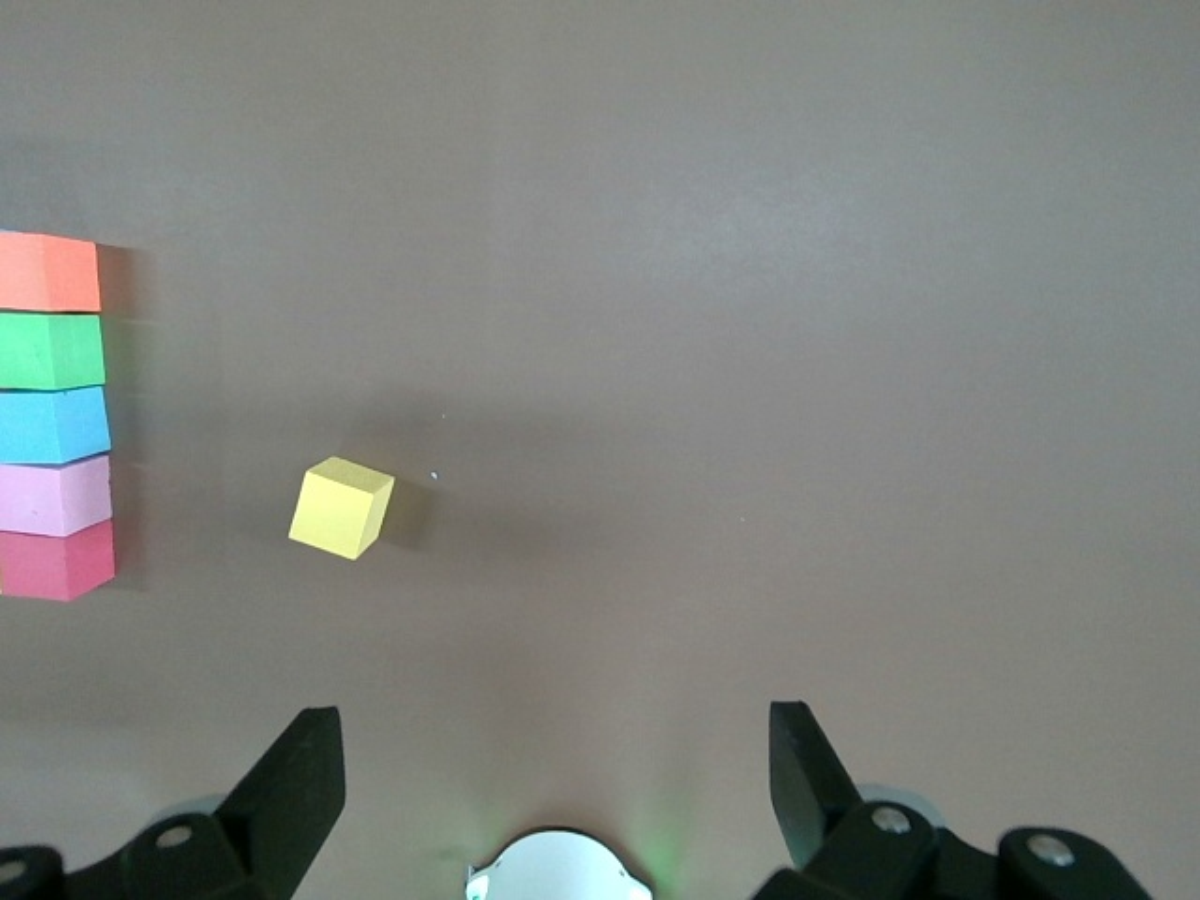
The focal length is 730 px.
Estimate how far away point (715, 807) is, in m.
0.718
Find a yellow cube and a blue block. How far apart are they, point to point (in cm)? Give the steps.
Yellow cube: at (344, 495), depth ≈ 60.0 cm
Blue block: at (47, 426), depth ≈ 59.8 cm
Offset in the image plane ≈ 25.4 cm
Depth offset = 60.0 − 59.8 = 0.2 cm
Straight-line distance = √(offset in the image plane² + depth offset²) = √(25.4² + 0.2²) = 25.4 cm
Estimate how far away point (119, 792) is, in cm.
74.0
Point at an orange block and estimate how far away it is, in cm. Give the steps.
Position in the image: (47, 272)
Edges: (50, 235), (50, 312)
Size in pixels = 312 − 235 = 77 px
Physical size ≈ 6.1 cm
Distance = focal length × physical size / size in pixels = 730 × 6.1 / 77 = 57.8 cm
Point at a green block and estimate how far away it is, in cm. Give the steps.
Position in the image: (51, 351)
Edges: (52, 314), (52, 389)
Size in pixels = 389 − 314 = 75 px
Physical size ≈ 6.1 cm
Distance = focal length × physical size / size in pixels = 730 × 6.1 / 75 = 59.4 cm
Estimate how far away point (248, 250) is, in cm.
62.2
